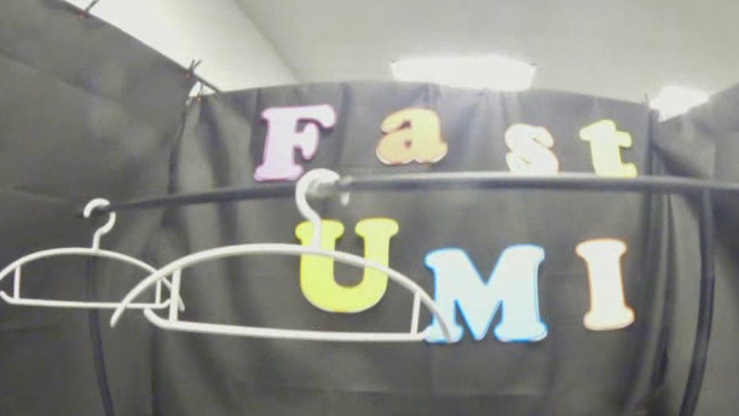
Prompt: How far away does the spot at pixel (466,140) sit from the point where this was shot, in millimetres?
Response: I'd estimate 1226 millimetres.

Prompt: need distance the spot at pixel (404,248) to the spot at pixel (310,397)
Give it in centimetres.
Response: Straight line: 60.9 centimetres.

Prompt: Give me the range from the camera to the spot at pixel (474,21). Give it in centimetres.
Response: Approximately 227.4 centimetres.

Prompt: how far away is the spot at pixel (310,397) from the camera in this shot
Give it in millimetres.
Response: The depth is 1046 millimetres.

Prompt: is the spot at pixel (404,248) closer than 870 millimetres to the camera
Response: No

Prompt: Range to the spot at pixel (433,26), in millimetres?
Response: Estimated at 2413 millimetres.

